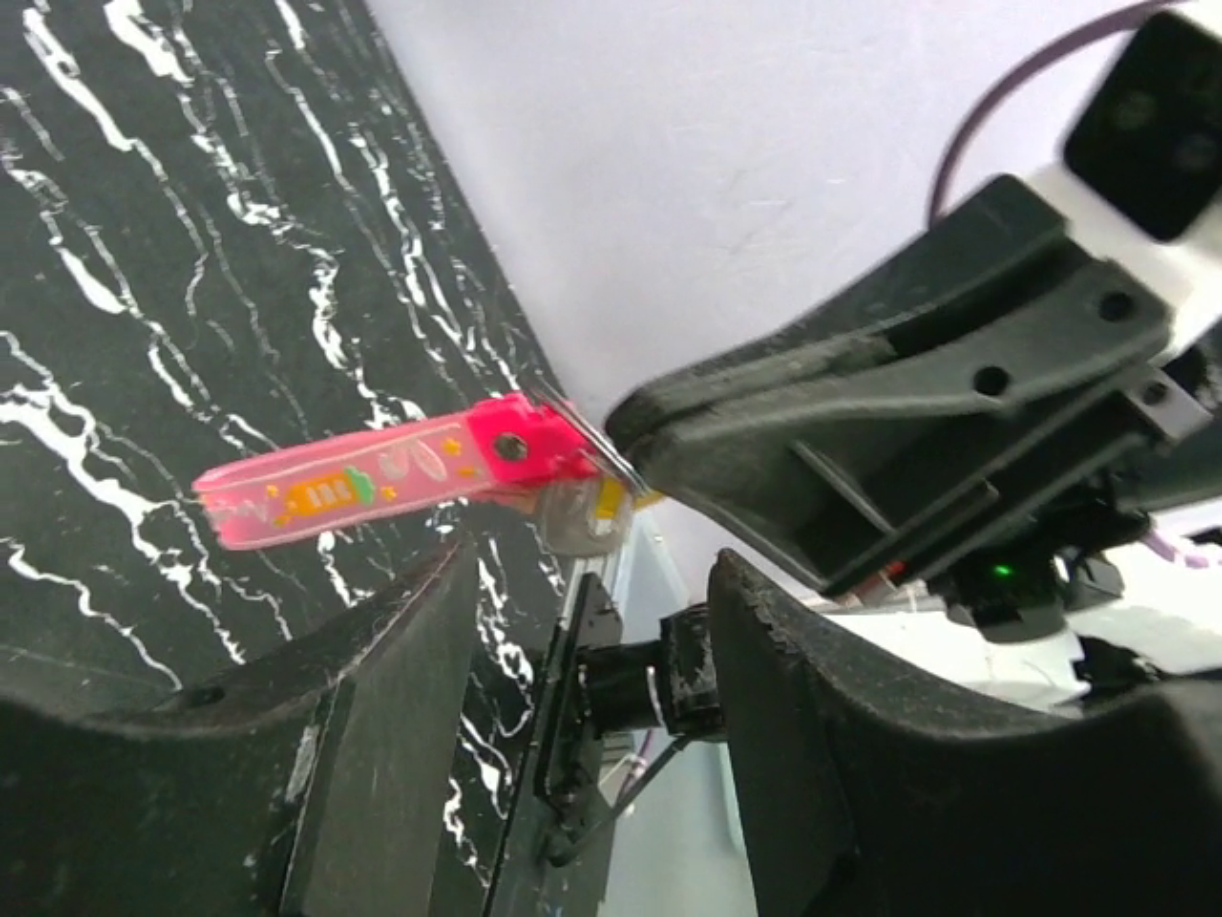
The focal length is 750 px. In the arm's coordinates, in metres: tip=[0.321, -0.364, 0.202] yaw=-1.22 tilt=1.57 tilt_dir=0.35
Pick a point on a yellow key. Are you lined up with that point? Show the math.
Yellow key: pixel (611, 507)
Where the gripper would land, going straight down: (588, 558)
Error right in the picture ~ -0.005 m, after correcting for the viewing angle (in raw pixels, the point is right of the landing spot)
Error up in the picture ~ 0.006 m
Picture right, in the arm's axes = (cos(yaw), sin(yaw)) = (cos(-1.22), sin(-1.22)) = (0.344, -0.939)
Picture up, in the arm's axes = (-sin(yaw), cos(yaw)) = (0.939, 0.344)
Move = error right * picture right + error up * picture up = -0.005 * (0.344, -0.939) + 0.006 * (0.939, 0.344) = (0.004, 0.007) m
New position = tip + move = (0.321, -0.364) + (0.004, 0.007) = (0.325, -0.357) m
Length of the move = sqrt(0.004**2 + 0.007**2) = 0.008 m
Lined up (within 0.02 m)? 0.008 < 0.02, so yes
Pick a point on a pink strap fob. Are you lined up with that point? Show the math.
Pink strap fob: pixel (365, 478)
Where the gripper would land, going straight down: (588, 558)
Error right in the picture ~ -0.029 m
Error up in the picture ~ 0.010 m
Picture right, in the arm's axes = (cos(yaw), sin(yaw)) = (cos(-1.22), sin(-1.22)) = (0.344, -0.939)
Picture up, in the arm's axes = (-sin(yaw), cos(yaw)) = (0.939, 0.344)
Move = error right * picture right + error up * picture up = -0.029 * (0.344, -0.939) + 0.010 * (0.939, 0.344) = (-0.001, 0.031) m
New position = tip + move = (0.321, -0.364) + (-0.001, 0.031) = (0.320, -0.333) m
Length of the move = sqrt((-0.001)**2 + 0.031**2) = 0.031 m
Lined up (within 0.02 m)? 0.031 >= 0.02, so no
